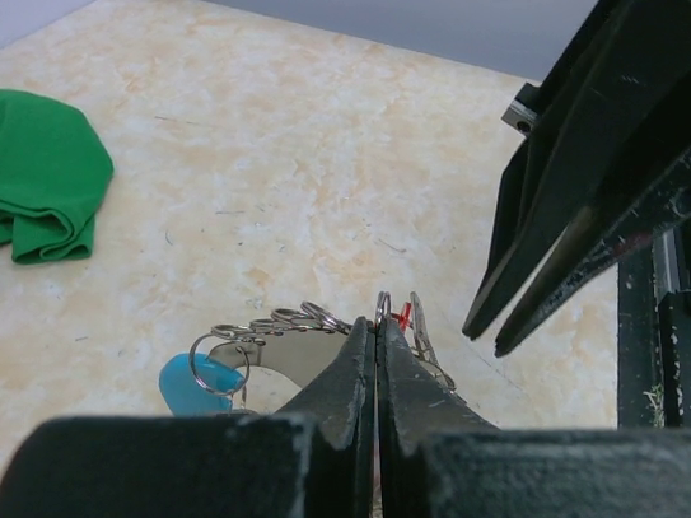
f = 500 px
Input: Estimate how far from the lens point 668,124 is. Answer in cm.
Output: 13.3 centimetres
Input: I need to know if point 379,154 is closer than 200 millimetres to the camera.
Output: no
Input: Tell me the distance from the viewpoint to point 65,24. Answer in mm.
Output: 645 millimetres
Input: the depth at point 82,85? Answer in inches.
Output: 21.8 inches
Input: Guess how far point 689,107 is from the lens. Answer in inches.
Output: 5.0 inches
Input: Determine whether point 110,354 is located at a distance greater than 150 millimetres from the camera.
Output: yes
